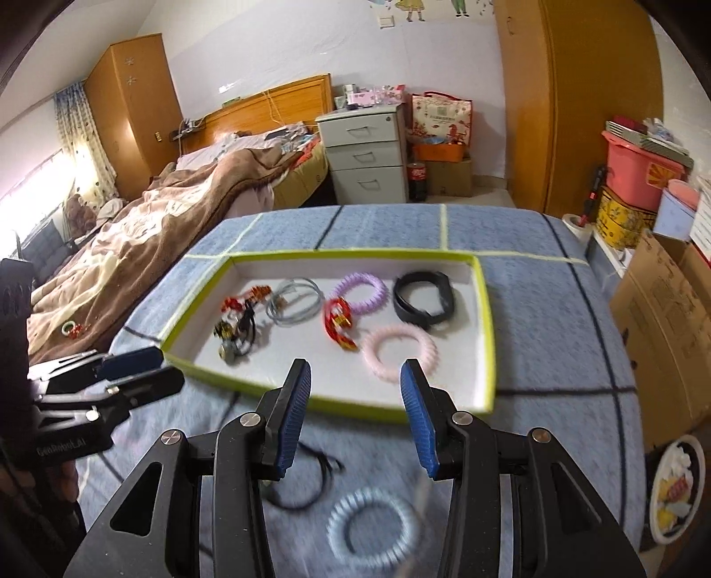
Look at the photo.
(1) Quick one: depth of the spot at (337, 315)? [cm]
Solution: 22.4 cm
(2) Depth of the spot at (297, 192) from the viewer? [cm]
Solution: 112.8 cm
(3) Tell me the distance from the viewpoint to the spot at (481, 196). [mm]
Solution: 1445 mm
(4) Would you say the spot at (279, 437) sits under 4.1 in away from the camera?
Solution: yes
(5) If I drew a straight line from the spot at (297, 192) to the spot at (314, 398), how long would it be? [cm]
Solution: 112.5 cm
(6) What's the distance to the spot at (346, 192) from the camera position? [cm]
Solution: 140.2 cm
